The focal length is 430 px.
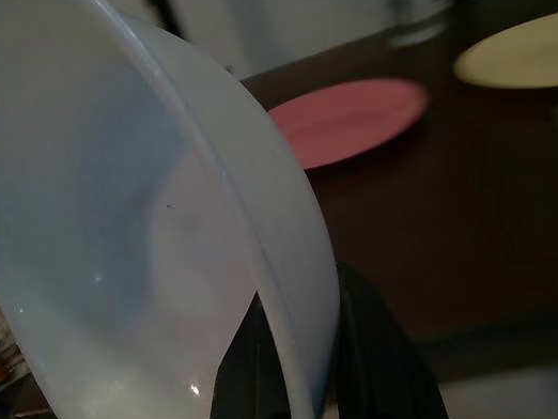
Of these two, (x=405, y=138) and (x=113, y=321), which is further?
(x=405, y=138)

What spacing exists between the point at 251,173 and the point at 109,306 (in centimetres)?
12.3

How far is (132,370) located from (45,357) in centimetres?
3.3

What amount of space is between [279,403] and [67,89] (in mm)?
107

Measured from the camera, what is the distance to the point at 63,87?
122 mm

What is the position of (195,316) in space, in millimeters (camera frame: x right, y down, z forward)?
(-30, 38, 152)

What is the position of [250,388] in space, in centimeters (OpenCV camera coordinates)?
(-0.4, 2.7, 6.4)

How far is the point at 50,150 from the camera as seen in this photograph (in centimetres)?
14.2

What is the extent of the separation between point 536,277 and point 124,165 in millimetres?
216

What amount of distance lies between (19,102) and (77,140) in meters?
0.020

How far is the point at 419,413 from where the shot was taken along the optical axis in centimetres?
6.3

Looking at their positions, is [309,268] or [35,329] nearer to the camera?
[309,268]

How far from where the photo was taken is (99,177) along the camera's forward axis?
14.9cm

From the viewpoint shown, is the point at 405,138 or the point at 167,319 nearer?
the point at 167,319

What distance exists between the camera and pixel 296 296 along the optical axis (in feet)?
0.207

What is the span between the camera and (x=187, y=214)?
0.144 metres

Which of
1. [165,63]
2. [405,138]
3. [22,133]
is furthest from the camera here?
[405,138]

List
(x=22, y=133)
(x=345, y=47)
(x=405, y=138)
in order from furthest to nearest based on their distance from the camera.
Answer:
(x=345, y=47)
(x=405, y=138)
(x=22, y=133)

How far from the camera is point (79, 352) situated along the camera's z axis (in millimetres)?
159

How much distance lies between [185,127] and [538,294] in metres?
0.230

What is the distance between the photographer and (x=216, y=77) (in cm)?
7.4

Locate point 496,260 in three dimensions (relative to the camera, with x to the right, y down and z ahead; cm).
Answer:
(12.6, 2.9, 25.4)

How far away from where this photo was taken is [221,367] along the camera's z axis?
70 mm
